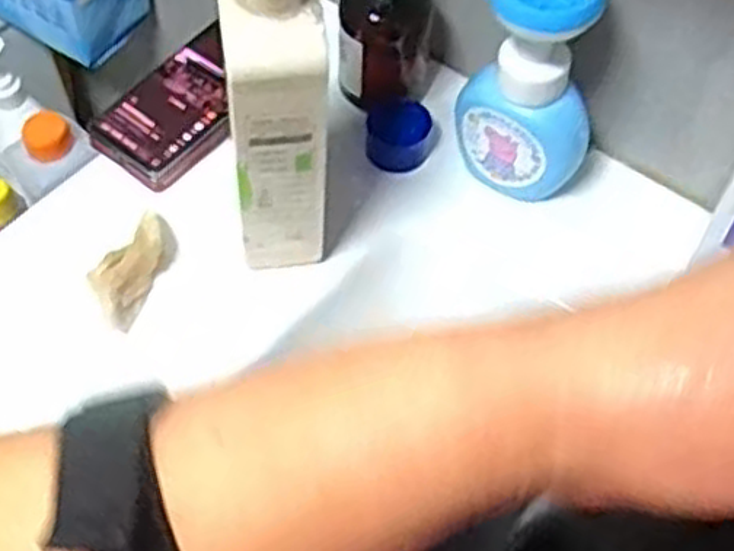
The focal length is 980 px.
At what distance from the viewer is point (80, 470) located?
0.771 feet

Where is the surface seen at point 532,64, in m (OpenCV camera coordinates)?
(0.102, -0.131, 0.620)

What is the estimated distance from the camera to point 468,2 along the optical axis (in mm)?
694

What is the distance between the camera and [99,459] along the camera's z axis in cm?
23.7

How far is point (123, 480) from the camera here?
0.233m

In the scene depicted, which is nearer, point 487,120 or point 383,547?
point 383,547

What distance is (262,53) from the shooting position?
50.6 cm

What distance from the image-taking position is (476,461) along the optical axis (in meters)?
0.231

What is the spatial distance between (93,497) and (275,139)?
1.133 ft

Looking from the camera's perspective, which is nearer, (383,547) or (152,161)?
(383,547)

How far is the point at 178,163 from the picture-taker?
696 millimetres

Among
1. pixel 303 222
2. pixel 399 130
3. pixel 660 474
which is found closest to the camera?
pixel 660 474

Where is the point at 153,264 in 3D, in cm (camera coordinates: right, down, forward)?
(-14.1, -0.7, 63.8)

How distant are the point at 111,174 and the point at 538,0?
0.320 m

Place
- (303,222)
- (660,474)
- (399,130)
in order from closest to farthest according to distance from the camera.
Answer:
(660,474) < (303,222) < (399,130)

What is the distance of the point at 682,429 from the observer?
217mm

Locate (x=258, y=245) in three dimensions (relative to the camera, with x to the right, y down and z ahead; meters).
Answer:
(-0.070, -0.019, 0.633)

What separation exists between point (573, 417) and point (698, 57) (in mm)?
467

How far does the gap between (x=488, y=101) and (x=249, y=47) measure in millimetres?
206

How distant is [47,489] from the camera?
229mm

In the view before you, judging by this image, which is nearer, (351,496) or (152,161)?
(351,496)

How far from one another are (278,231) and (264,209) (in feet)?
0.100

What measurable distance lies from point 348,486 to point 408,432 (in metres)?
0.019
